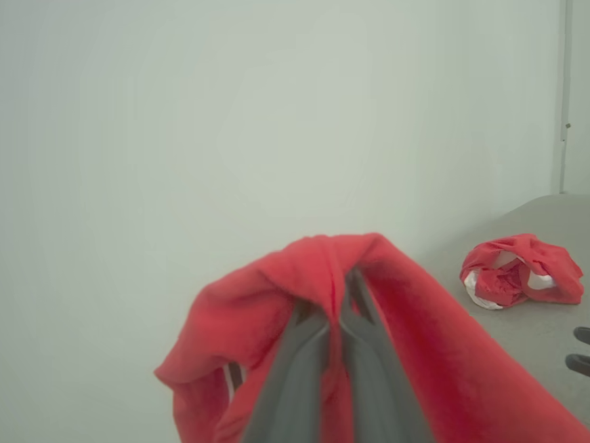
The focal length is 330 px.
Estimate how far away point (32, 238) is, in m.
0.436
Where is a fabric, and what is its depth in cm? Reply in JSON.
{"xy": [518, 269], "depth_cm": 53.3}
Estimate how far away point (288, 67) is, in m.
0.627
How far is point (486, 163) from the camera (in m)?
1.204
